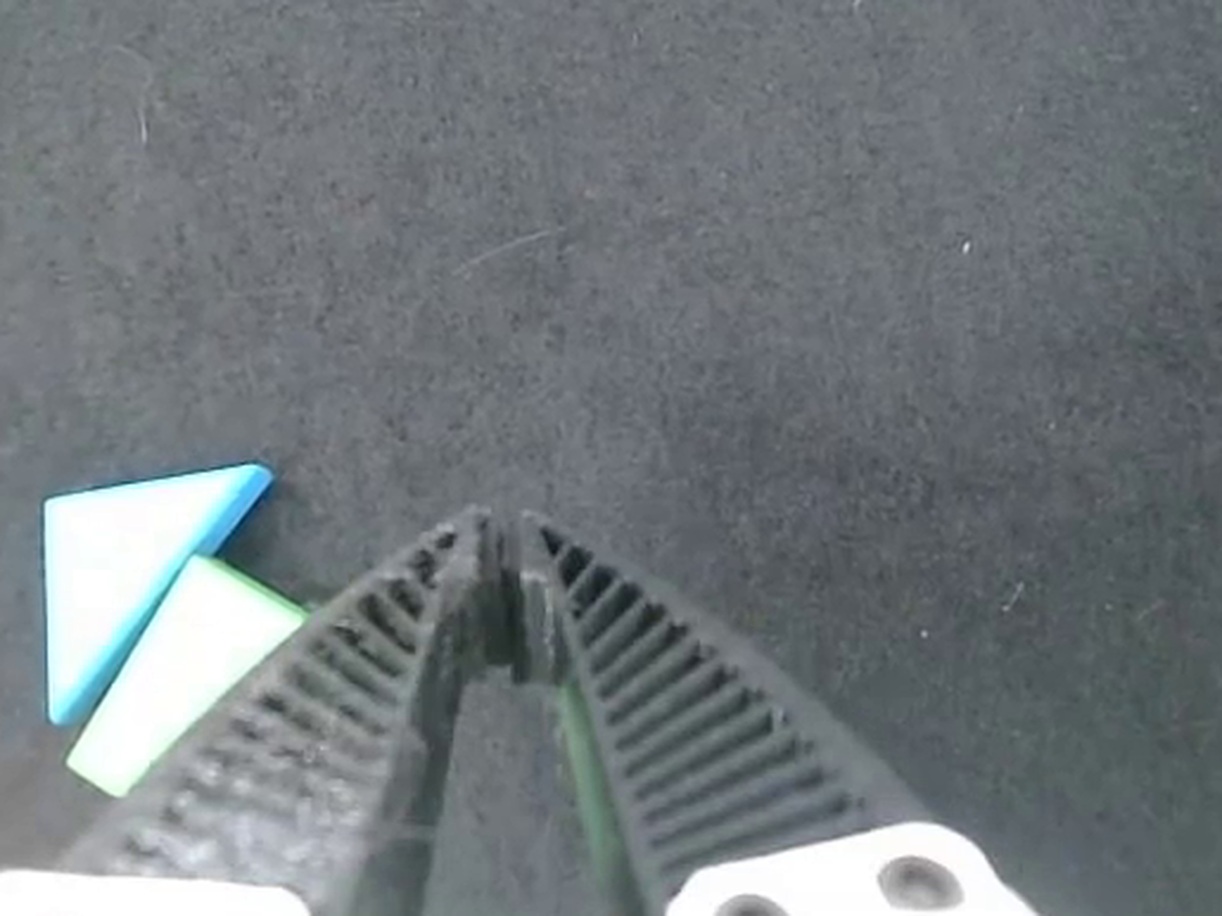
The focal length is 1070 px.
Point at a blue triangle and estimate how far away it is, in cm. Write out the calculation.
Location: (117, 542)
Endpoints: (46, 505), (159, 595)
Span in pixels = √((159 - 46)² + (595 - 505)²) = 144 px
Physical span ≈ 2.4 cm
Depth = focal length · physical span / span in pixels = 1070 · 2.4 / 144 = 17.8 cm
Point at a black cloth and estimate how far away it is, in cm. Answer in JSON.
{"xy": [850, 229], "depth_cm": 17.5}
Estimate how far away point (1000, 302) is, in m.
0.17
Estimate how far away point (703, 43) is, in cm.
18.5
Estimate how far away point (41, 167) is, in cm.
19.1
